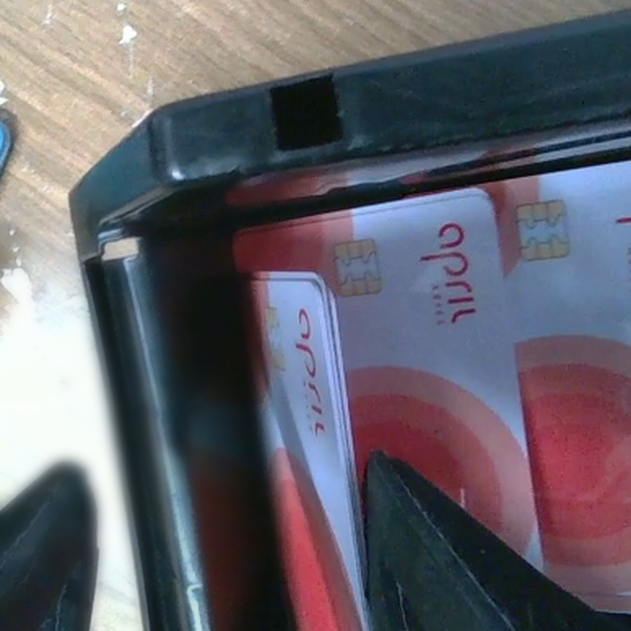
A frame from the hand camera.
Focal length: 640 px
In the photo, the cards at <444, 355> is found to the right of the gripper.
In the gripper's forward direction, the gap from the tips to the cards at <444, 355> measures 1.2 inches.
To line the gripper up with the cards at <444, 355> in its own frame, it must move 0.2 inches up.
